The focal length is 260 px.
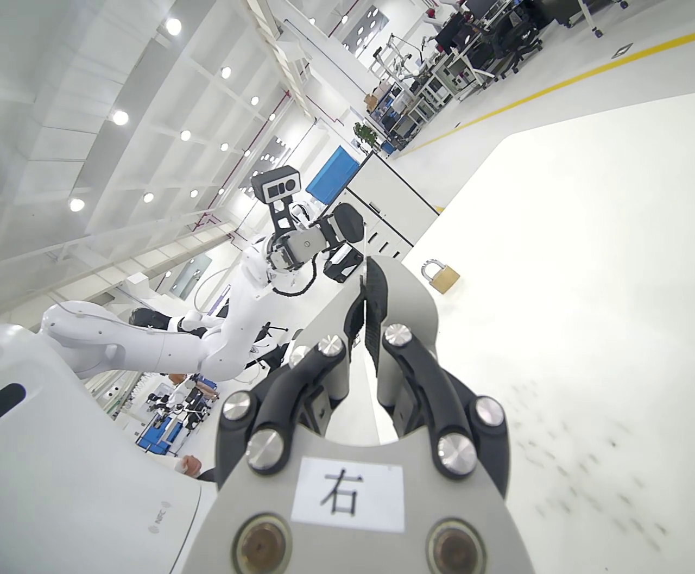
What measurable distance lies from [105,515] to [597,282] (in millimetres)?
600

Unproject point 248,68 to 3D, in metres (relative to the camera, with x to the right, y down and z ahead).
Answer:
(-1.899, -3.695, 4.518)

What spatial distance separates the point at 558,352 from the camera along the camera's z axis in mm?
233

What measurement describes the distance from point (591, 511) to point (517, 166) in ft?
1.688

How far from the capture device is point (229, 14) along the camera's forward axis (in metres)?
3.427

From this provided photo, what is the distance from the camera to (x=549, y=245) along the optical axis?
31.8 cm

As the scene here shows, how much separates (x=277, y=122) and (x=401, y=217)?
16.772 feet

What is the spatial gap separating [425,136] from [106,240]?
6.238 metres

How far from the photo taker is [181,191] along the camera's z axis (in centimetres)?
496.1

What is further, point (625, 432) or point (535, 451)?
point (535, 451)

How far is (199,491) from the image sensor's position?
35.5cm

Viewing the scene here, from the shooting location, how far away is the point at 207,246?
233.24 inches

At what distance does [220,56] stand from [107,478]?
17.499ft

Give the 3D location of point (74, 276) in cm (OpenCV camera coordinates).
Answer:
(-435.3, 7.7, 366.1)

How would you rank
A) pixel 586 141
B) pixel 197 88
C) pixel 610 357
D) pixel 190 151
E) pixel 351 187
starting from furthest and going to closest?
pixel 190 151 → pixel 197 88 → pixel 351 187 → pixel 586 141 → pixel 610 357

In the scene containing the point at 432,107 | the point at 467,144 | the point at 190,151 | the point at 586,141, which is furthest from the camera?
the point at 432,107

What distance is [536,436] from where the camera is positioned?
0.673 ft

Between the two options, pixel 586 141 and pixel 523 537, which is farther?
pixel 586 141

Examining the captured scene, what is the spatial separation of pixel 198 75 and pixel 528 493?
522.4 cm

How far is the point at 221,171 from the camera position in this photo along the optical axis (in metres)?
5.810

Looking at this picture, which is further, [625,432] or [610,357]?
[610,357]

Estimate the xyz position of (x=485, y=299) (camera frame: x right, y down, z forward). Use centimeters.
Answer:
(18.2, 3.8, 35.3)

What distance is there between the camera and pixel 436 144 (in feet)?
14.769
